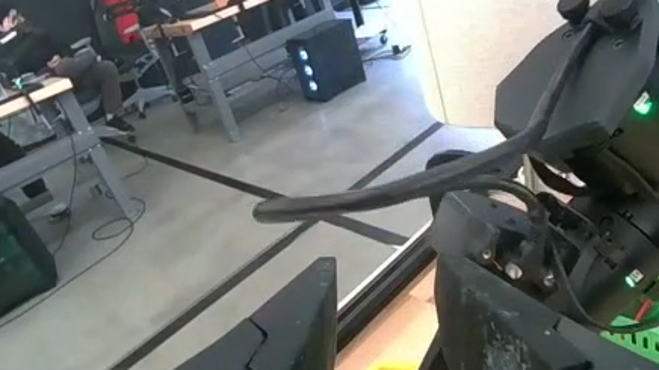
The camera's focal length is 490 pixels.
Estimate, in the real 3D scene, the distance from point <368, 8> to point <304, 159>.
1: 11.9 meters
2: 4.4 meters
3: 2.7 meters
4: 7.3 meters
3
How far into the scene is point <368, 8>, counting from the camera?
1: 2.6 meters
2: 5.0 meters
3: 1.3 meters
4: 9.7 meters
2
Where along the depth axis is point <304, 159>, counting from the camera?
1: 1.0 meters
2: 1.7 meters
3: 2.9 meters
3
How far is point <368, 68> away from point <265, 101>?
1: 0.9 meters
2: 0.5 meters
1
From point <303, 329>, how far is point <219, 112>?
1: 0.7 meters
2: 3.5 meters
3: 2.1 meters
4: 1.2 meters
2
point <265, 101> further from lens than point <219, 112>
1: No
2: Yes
2
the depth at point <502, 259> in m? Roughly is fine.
0.2 meters
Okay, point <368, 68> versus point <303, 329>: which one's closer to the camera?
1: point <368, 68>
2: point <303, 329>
2
